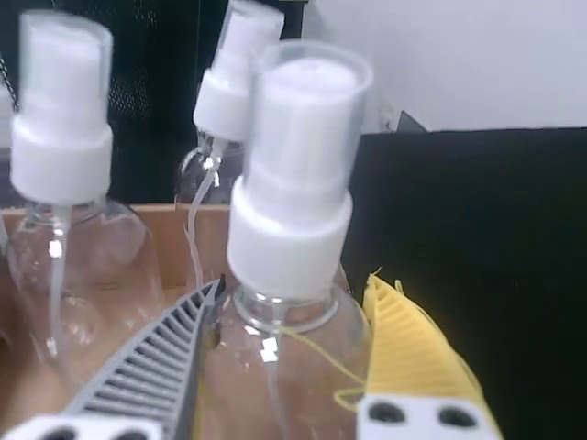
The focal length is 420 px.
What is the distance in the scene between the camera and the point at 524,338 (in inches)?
9.04

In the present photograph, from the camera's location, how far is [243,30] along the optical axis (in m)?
0.12

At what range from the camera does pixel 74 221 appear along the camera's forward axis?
10.9cm

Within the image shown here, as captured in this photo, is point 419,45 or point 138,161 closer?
point 138,161

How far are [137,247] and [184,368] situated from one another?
2.21 inches

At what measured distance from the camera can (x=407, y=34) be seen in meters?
1.28

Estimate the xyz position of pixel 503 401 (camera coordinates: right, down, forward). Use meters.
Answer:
(0.105, 0.089, 0.199)

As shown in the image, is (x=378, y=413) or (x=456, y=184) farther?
(x=456, y=184)

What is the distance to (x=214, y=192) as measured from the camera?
153 millimetres

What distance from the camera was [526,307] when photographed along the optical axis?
0.817 feet

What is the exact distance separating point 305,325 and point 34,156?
72 mm

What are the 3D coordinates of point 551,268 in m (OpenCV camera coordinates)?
(0.179, 0.036, 0.279)

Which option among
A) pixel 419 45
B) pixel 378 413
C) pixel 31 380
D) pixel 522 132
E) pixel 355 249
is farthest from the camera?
pixel 419 45

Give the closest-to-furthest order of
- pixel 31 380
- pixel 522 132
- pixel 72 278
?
pixel 72 278 → pixel 31 380 → pixel 522 132

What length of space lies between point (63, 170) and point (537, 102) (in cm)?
95.2

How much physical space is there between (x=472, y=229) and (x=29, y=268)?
285mm

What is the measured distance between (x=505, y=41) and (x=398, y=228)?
0.82 m

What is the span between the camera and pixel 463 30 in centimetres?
103.7

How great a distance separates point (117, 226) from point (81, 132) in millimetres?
35

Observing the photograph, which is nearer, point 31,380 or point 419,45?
point 31,380

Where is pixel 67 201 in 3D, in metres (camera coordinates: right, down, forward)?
(-0.053, -0.003, 0.102)

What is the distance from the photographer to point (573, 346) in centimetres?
22.7

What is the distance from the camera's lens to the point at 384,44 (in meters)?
1.43
